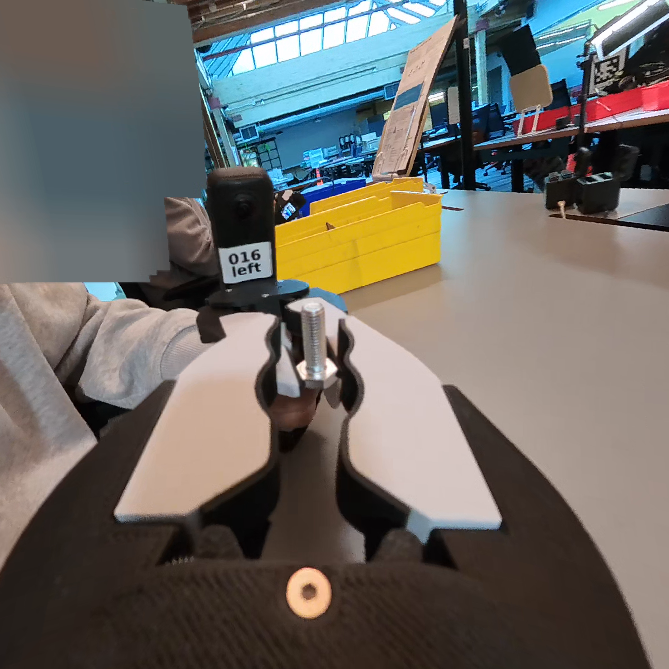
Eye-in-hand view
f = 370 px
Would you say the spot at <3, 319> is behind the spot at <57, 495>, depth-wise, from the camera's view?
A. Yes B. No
A.
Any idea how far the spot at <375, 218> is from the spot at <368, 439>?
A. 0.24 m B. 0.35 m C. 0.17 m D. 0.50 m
D.
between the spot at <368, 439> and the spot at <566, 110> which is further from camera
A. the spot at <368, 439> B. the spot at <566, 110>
B.
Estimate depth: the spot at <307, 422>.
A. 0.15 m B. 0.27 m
B.
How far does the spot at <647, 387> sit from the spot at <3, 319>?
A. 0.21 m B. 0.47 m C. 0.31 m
B.
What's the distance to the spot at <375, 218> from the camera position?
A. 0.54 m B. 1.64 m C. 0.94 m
A.
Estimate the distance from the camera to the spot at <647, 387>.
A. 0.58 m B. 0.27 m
B.
